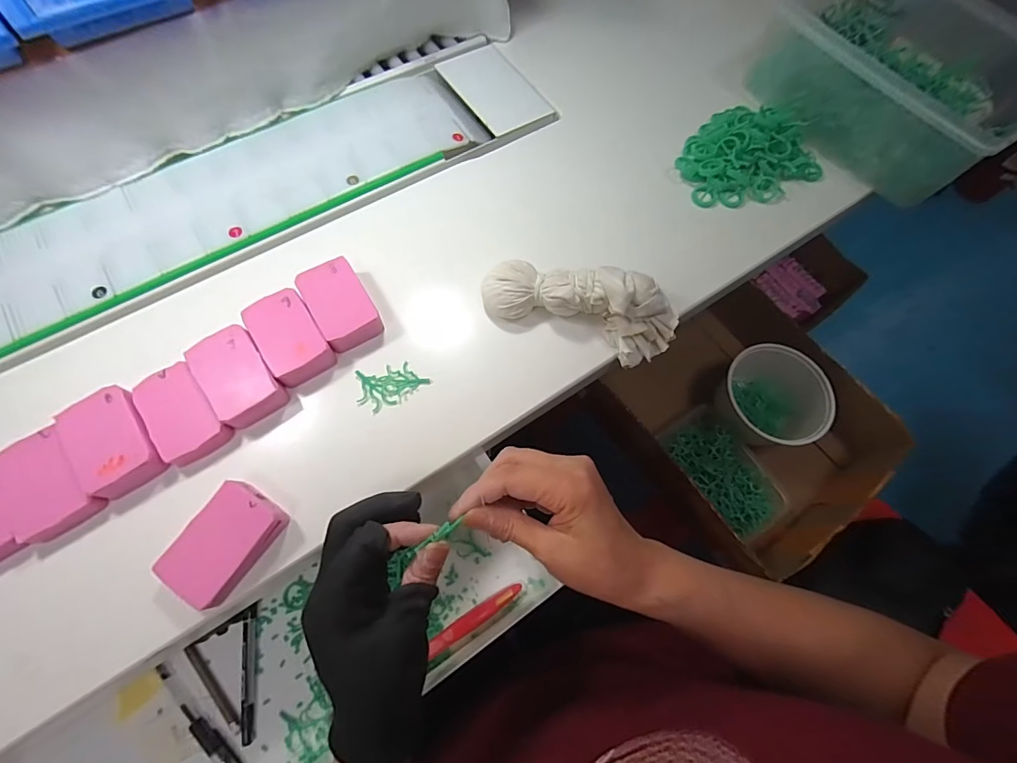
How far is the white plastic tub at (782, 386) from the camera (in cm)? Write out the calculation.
Endpoints: (716, 397), (836, 398)
True size ≈ 16.5 cm
Size in the image = √((836 − 716)² + (398 − 397)²) = 120 px
Focal length ≈ 440 px
Distance from the camera = focal length × true size ÷ size in the image = 440 × 16.5 ÷ 120 = 60.5 cm
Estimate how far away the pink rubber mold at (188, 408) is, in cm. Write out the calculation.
Endpoints: (149, 376), (205, 456)
True size ≈ 7.3 cm
Size in the image = √((205 − 149)² + (456 − 376)²) = 98 px
Distance from the camera = focal length × true size ÷ size in the image = 440 × 7.3 ÷ 98 = 32.8 cm
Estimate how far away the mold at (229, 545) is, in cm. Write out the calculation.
Endpoints: (263, 494), (176, 596)
True size ≈ 8.9 cm
Size in the image = √((263 − 176)² + (596 − 494)²) = 134 px
Distance from the camera = focal length × true size ÷ size in the image = 440 × 8.9 ÷ 134 = 29.2 cm
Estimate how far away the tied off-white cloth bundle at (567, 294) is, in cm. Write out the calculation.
Endpoints: (490, 270), (674, 337)
True size ≈ 16.1 cm
Size in the image = √((674 − 490)² + (337 − 270)²) = 196 px
Distance from the camera = focal length × true size ÷ size in the image = 440 × 16.1 ÷ 196 = 36.1 cm
